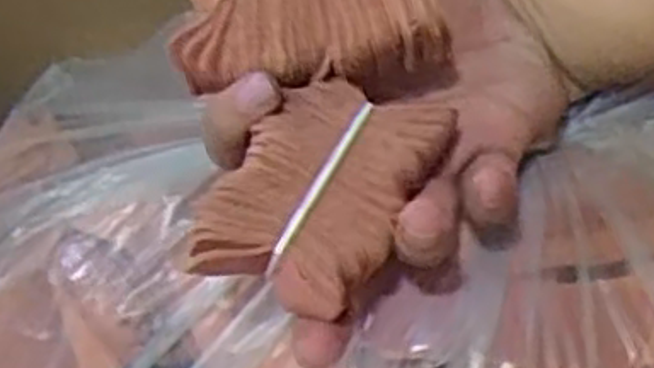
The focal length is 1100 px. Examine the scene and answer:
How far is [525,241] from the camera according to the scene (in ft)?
1.214

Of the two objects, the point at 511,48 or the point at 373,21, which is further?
the point at 511,48

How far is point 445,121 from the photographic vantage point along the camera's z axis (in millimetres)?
345

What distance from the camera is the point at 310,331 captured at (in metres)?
0.322

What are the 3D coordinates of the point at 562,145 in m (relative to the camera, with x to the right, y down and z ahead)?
(0.090, -0.014, 0.412)

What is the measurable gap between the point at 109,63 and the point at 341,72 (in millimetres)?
379

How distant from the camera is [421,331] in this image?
358 mm

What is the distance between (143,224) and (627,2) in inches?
7.45

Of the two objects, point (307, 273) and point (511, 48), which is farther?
point (511, 48)

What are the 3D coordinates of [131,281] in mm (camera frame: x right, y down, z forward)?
(-67, 33, 384)

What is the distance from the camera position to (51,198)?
16.73 inches

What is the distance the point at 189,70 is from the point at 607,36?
0.493 ft

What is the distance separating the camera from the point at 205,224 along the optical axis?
31.6 cm

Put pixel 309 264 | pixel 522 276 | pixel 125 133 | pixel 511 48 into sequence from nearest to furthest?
1. pixel 309 264
2. pixel 522 276
3. pixel 511 48
4. pixel 125 133

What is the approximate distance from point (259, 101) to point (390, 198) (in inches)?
2.00

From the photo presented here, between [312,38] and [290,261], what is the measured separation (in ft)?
0.239

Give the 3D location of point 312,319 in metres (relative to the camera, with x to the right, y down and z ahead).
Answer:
(-0.004, 0.039, 0.322)

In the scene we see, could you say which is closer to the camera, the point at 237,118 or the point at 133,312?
the point at 237,118

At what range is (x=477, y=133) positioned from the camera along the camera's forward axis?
0.369 meters

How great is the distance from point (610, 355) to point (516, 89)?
9.8cm

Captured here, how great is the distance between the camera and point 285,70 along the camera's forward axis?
346 millimetres

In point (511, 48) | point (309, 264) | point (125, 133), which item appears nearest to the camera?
point (309, 264)

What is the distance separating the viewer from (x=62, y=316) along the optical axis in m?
0.398
